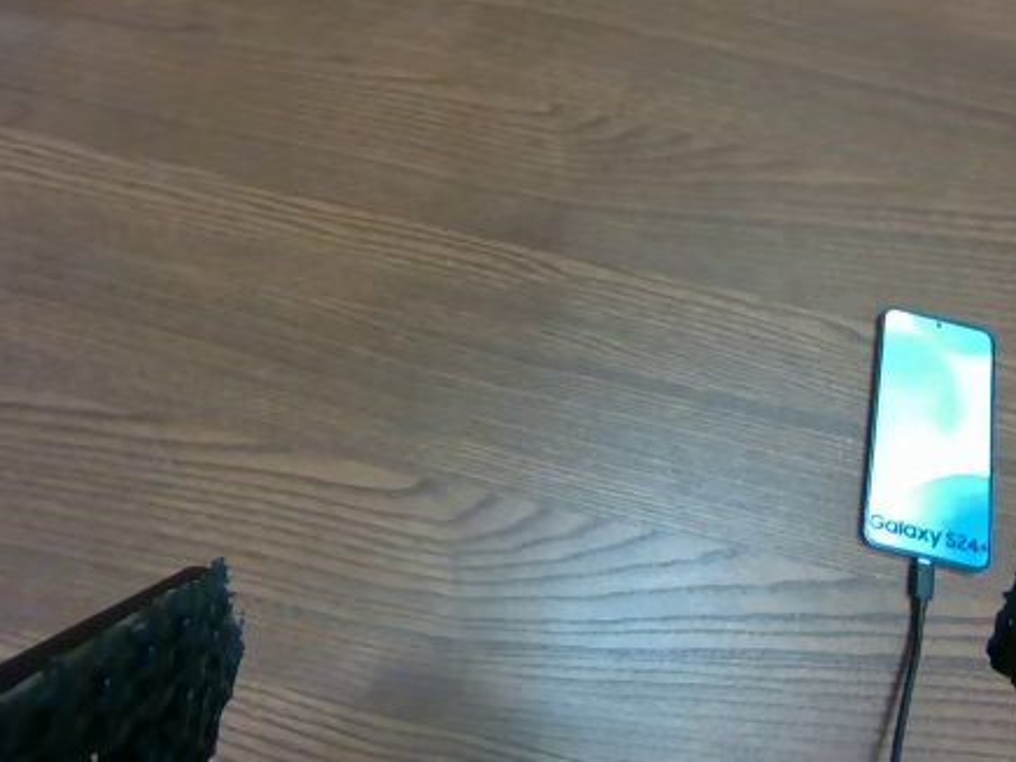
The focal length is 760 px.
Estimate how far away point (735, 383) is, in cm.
47.1
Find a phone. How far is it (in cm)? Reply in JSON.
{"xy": [930, 443], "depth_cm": 46.0}
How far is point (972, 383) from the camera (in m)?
0.478
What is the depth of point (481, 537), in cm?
41.9
